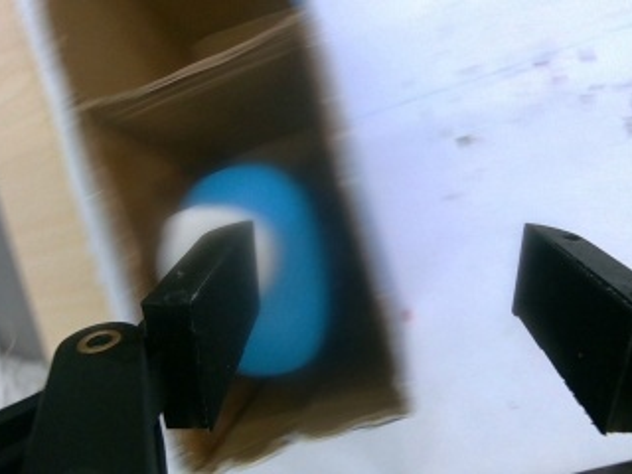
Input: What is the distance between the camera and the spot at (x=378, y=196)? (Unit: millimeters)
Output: around 315 mm
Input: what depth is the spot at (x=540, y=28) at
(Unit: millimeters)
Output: around 293 mm
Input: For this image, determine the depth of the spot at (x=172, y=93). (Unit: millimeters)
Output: around 176 mm
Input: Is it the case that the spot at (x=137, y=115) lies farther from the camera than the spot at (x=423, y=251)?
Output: no
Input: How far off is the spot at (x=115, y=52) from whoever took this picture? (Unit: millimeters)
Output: around 218 mm
